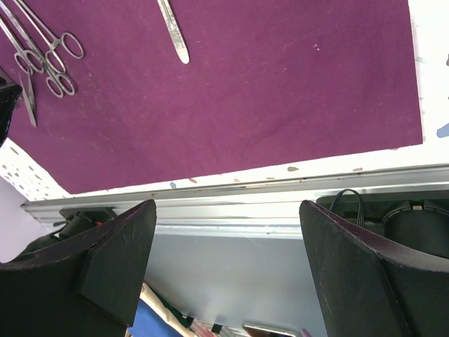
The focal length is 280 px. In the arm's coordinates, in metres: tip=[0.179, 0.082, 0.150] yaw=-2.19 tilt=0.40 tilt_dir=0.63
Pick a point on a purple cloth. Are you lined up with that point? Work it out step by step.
Purple cloth: at (287, 81)
Going straight down, the gripper lands at: (287, 92)
Error right in the picture ≈ 0.000 m
Error up in the picture ≈ 0.011 m
Picture right, in the arm's axes = (cos(yaw), sin(yaw)) = (cos(-2.19), sin(-2.19)) = (-0.580, -0.814)
Picture up, in the arm's axes = (-sin(yaw), cos(yaw)) = (0.814, -0.580)
Move = error right × picture right + error up × picture up = 0.000 × (-0.580, -0.814) + 0.011 × (0.814, -0.580) = (0.009, -0.006) m
Goal = tip + move = (0.179, 0.082) + (0.009, -0.006) = (0.188, 0.076) m
Distance to move = √(0.009² + (-0.006)²) = 0.011 m
Lined up (within 0.02 m)? 0.011 < 0.02, so yes
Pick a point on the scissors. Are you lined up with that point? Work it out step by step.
Scissors: at (57, 41)
Going straight down, the gripper lands at: (287, 92)
Error right in the picture ≈ -0.260 m
Error up in the picture ≈ 0.015 m
Picture right, in the arm's axes = (cos(yaw), sin(yaw)) = (cos(-2.19), sin(-2.19)) = (-0.580, -0.814)
Picture up, in the arm's axes = (-sin(yaw), cos(yaw)) = (0.814, -0.580)
Move = error right × picture right + error up × picture up = -0.260 × (-0.580, -0.814) + 0.015 × (0.814, -0.580) = (0.163, 0.203) m
Goal = tip + move = (0.179, 0.082) + (0.163, 0.203) = (0.342, 0.285) m
Distance to move = √(0.163² + 0.203²) = 0.260 m
Lined up (within 0.02 m)? 0.260 ≥ 0.02, so no
